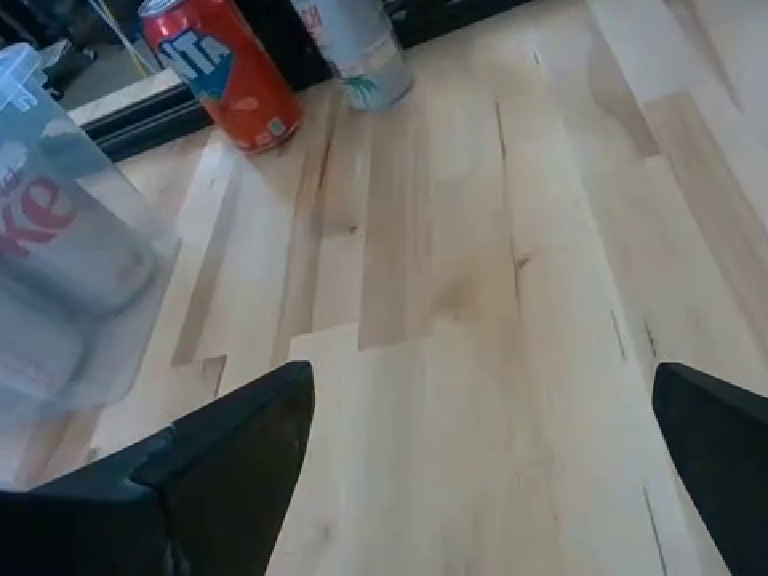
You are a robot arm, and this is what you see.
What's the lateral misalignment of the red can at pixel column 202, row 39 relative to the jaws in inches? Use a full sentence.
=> The sideways correction needed to align the end effector with the red can at pixel column 202, row 39 is 6.9 inches to the left.
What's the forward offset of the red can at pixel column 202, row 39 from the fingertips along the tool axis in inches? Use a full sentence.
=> Only counting the approach direction, the red can at pixel column 202, row 39 is forward of the fingertip plane by 11.6 inches.
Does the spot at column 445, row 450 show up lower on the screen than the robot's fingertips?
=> Yes.
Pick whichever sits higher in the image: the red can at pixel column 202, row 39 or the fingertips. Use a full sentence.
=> The red can at pixel column 202, row 39 is higher in the image.
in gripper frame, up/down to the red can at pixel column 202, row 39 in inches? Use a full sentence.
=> In the wrist view, the vertical jog that puts the tool tip in line with the red can at pixel column 202, row 39 is 3.9 inches up.
